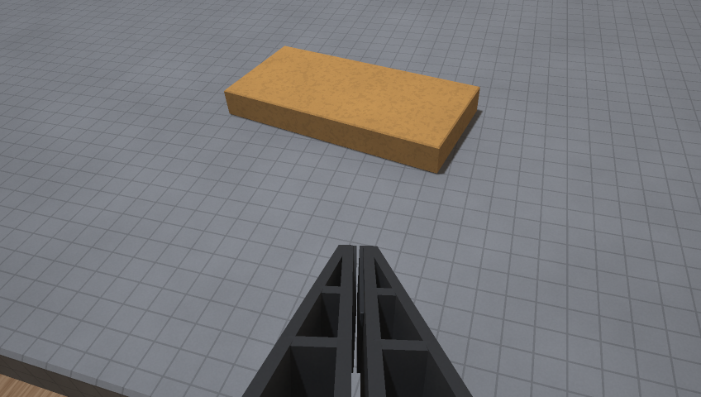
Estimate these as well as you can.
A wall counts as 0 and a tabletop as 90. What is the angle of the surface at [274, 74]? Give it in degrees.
90 degrees
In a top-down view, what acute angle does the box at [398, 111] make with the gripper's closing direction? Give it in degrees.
27 degrees
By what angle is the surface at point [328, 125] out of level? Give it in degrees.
90 degrees
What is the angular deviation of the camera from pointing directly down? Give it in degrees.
47 degrees
